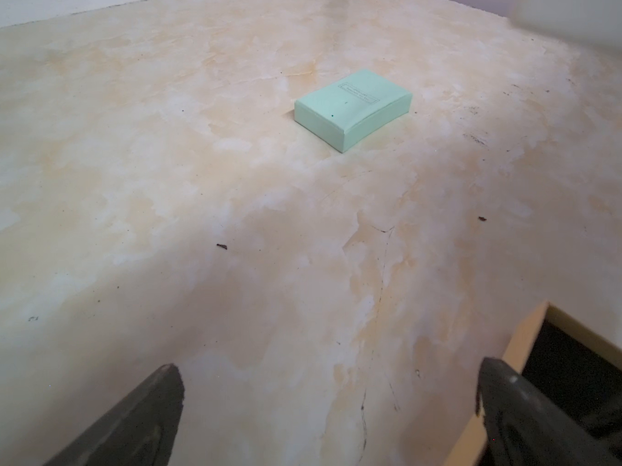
How far do I need to slide sideways to line up with the mint green box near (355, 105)? (Unit: cm) Return JSON. Positive means right.
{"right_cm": 2.1}
What's the approach-axis offset to the mint green box from the fingertips? (Unit: cm) Return JSON.
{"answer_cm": 17.0}
How big a vertical shift, in the gripper's own frame, aims the gripper at the mint green box? (Unit: cm) Return JSON. Use signs: + is up.
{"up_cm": 4.8}
